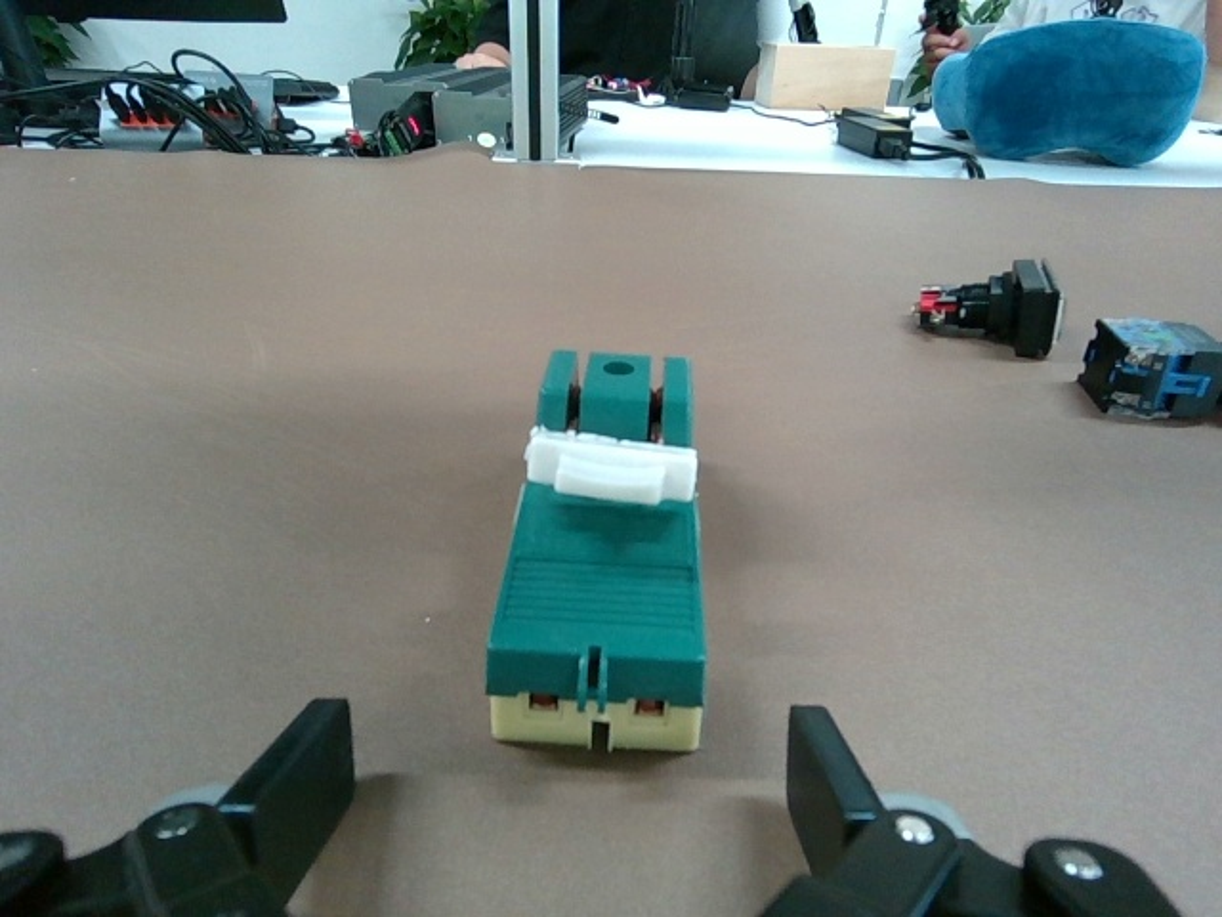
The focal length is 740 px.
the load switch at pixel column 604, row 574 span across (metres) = 0.04
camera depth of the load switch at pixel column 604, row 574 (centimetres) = 16
